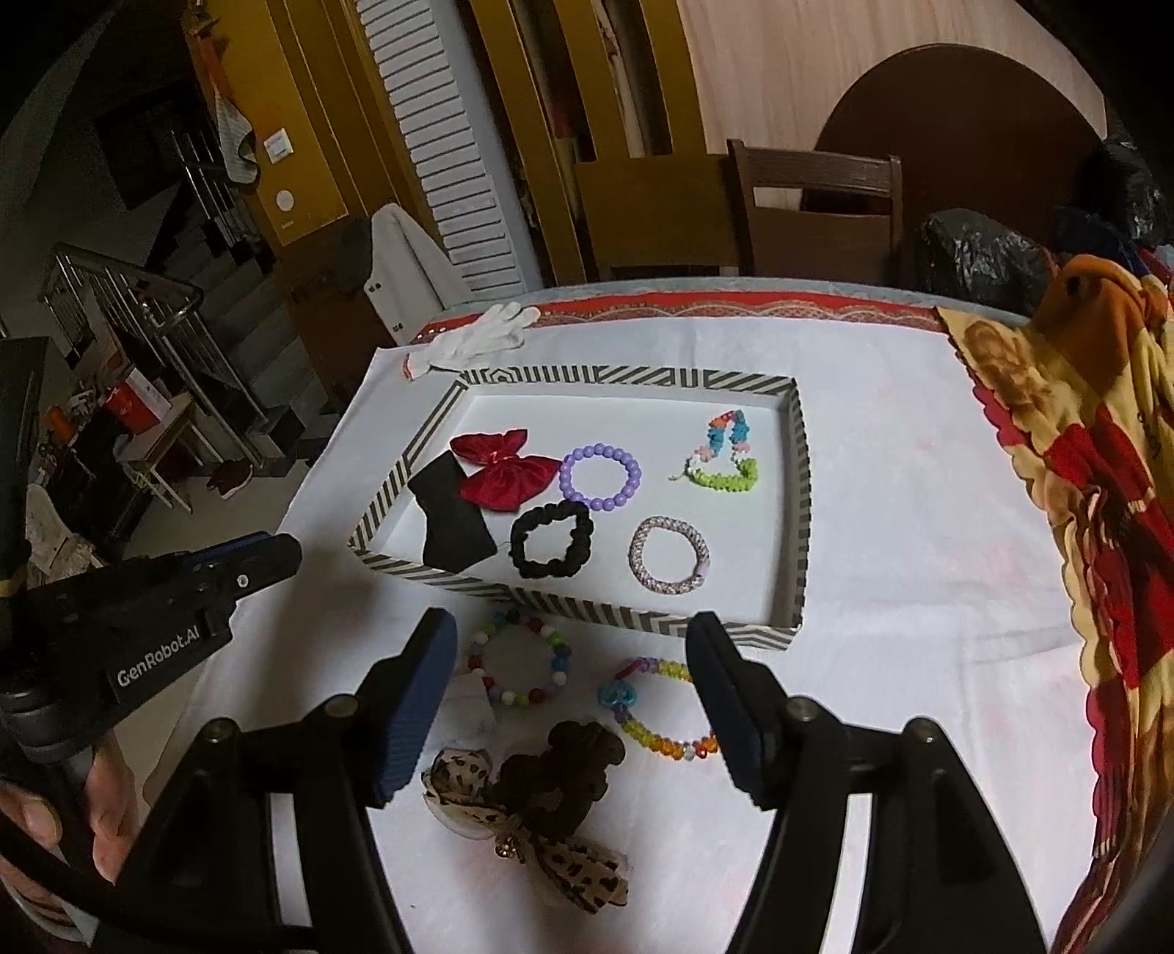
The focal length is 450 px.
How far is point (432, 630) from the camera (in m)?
0.104
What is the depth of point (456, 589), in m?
0.314
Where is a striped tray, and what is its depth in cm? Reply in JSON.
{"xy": [735, 382], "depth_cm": 35.8}
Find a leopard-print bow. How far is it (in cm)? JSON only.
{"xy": [588, 875], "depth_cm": 15.9}
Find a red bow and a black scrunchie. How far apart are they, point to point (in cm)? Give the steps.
Red bow: pixel (511, 478), depth ≈ 34.9 cm
Black scrunchie: pixel (556, 511), depth ≈ 33.5 cm
Difference across the image ≈ 4.3 cm
Depth difference = 34.9 − 33.5 = 1.4 cm
Total distance = √(difference across the image² + depth difference²) = √(4.3² + 1.4²) = 4.5 cm
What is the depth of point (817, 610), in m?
0.250
